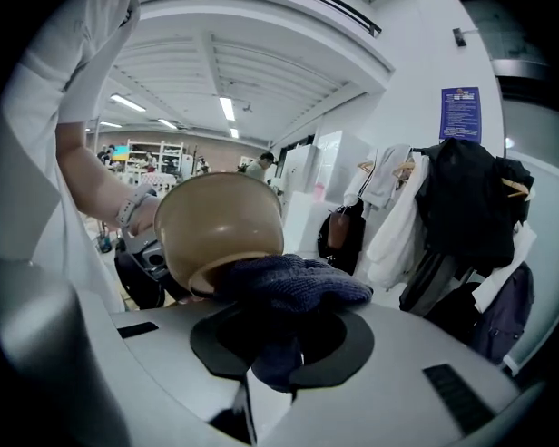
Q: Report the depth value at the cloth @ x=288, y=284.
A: About 7.4 cm.
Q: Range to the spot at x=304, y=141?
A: That's 315.4 cm.
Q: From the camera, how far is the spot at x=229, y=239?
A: I'd estimate 7.9 cm.
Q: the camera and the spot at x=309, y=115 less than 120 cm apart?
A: No
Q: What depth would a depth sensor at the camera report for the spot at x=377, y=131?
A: Looks like 96.9 cm.
